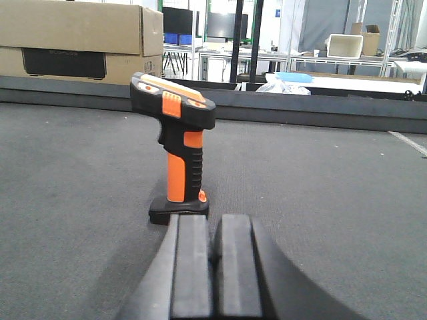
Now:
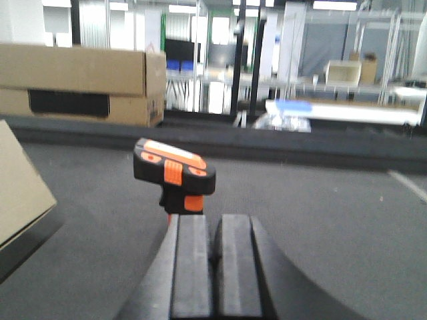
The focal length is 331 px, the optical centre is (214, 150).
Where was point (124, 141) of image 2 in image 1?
[122, 101]
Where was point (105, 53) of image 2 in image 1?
[100, 7]
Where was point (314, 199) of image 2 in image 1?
[314, 154]
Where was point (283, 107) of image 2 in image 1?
[284, 77]
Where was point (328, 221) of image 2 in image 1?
[328, 172]
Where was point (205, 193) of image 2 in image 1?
[205, 128]
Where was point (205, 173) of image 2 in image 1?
[205, 106]
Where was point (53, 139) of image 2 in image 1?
[49, 100]
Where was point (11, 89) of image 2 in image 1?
[4, 48]
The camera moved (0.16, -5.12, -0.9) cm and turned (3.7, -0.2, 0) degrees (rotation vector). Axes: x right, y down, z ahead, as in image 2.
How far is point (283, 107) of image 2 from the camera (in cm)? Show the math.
Same point in image 1: (284, 77)
Lens distortion: small
Corrected for the turn = (284, 77) rotated by (-3.7, 0.2, 0) degrees = (284, 99)
Shift in y = 99 - 107 = -8 px, too small to triangulate
Depth by eye ≈ 224.2 cm
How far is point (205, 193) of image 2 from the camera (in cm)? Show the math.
Same point in image 1: (205, 128)
Lens distortion: small
Corrected for the turn = (205, 128) rotated by (-3.7, 0.2, 0) degrees = (206, 149)
Shift in y = 149 - 193 = -44 px
Pixels from centre = 149 - 150 = -1 px
Depth = (focal length * move down - pixels from centre * move ahead) / shift = (331 * (-5.12) - (-1) * (-0.9)) / (-44) = (-1694.72 - 0.9) / (-44) = -1695.62 / (-44) = 38.5 cm
